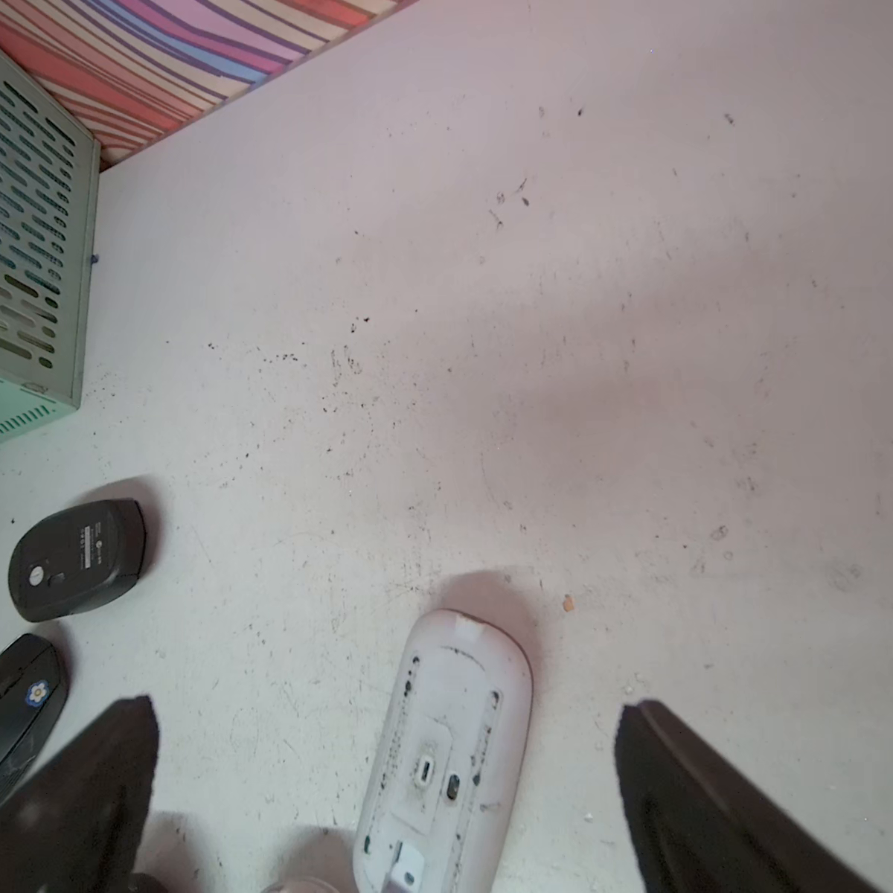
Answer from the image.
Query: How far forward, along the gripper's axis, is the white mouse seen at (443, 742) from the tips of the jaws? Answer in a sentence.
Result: The white mouse seen at (443, 742) lies ahead of the gripper tips, along the gripper axis, by 6.2 cm.
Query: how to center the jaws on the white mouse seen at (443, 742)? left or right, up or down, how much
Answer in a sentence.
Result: The end effector points straight at the white mouse seen at (443, 742) after shifting 1.7 cm right and 9.3 cm down.
